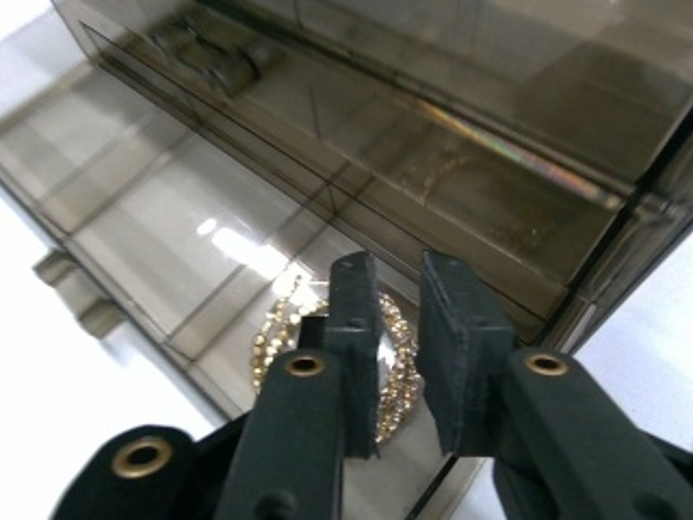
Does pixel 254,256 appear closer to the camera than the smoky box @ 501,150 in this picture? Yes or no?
no
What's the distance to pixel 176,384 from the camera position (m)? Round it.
0.14
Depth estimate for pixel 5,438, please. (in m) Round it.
0.13
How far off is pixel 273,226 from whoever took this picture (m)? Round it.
0.16
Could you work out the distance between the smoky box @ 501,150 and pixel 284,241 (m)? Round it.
0.09
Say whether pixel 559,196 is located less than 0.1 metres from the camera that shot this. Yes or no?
yes
